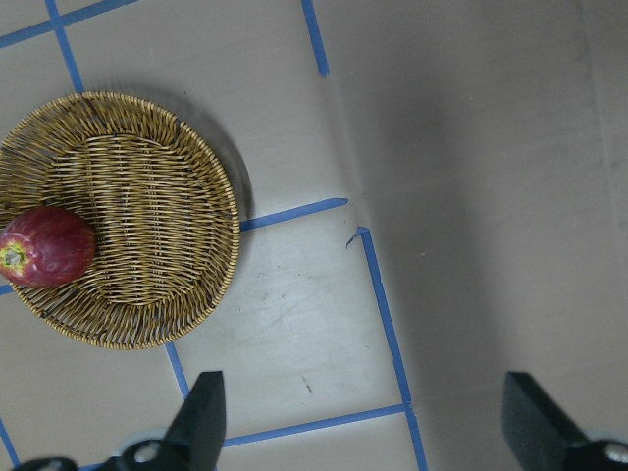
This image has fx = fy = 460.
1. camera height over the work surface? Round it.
It's 46 cm up.
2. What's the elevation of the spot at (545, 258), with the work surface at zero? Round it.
It's 0 cm up.
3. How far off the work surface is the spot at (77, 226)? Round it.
It's 4 cm up.
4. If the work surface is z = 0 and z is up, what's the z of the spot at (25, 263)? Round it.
It's 8 cm up.
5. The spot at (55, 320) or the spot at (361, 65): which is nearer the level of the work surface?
The spot at (361, 65) is lower.
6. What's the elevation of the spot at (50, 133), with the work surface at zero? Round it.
It's 2 cm up.
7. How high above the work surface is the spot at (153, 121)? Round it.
It's 2 cm up.
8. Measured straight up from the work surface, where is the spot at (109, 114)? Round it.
Its height is 2 cm.
